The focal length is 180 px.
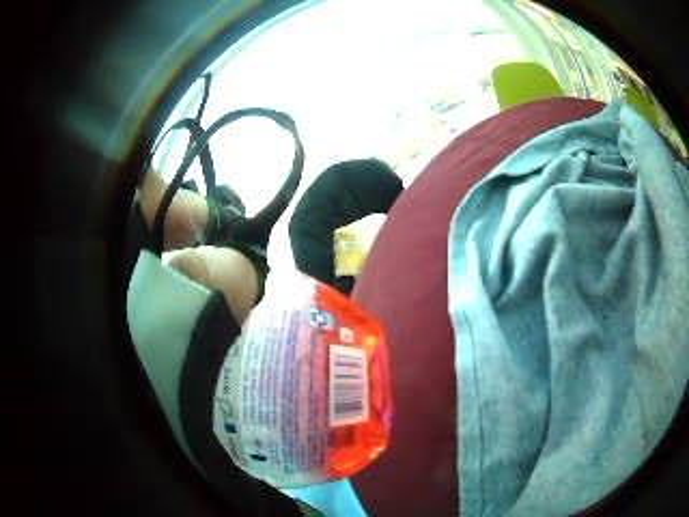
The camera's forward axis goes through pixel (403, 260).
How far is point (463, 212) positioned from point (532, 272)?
0.083m

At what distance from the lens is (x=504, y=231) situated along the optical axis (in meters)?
0.111

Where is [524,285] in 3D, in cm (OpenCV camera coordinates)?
(7.2, 1.5, 9.0)

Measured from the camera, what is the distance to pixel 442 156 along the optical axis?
0.964 ft

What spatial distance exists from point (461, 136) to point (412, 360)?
389 mm

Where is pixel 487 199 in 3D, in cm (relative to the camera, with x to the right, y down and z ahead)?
(7.6, -5.6, 14.4)

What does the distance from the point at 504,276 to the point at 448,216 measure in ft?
0.358

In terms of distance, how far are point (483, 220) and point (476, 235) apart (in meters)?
0.017

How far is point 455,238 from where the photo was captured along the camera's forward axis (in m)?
0.144

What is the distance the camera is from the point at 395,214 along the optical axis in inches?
11.46

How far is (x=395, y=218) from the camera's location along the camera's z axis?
0.925ft

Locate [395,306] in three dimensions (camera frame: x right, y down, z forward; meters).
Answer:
(-0.009, 0.048, 0.178)

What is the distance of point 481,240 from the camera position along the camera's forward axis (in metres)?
0.128

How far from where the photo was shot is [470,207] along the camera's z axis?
0.148m

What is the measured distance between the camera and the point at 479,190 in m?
0.148

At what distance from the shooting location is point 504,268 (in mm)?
104
